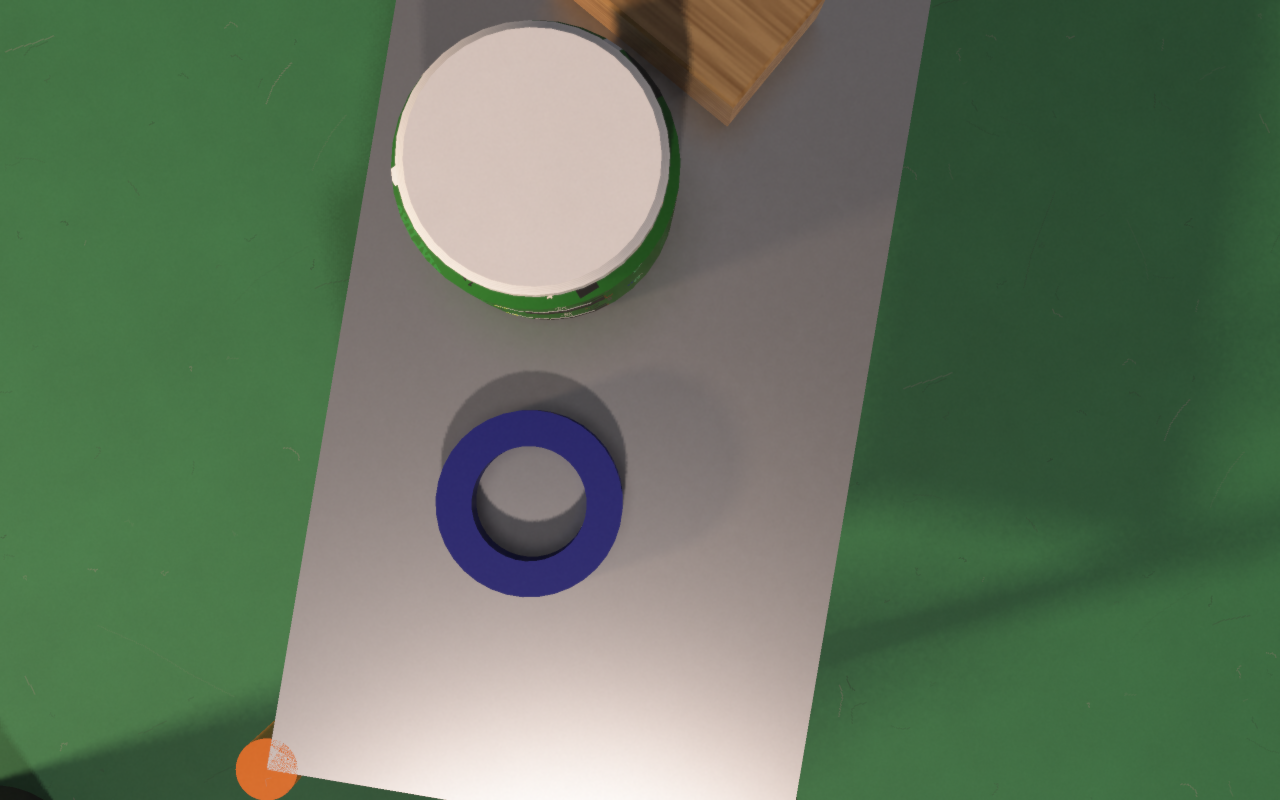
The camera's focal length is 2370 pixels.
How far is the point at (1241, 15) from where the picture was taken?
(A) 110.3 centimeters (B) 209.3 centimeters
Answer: A
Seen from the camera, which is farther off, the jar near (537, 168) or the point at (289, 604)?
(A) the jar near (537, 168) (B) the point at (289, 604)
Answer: B
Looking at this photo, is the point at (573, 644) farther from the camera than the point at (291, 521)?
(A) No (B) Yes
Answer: A
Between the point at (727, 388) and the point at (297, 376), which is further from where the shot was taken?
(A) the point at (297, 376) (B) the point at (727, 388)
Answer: A
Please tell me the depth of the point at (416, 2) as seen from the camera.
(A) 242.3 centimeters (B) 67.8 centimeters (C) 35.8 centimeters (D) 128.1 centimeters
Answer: B
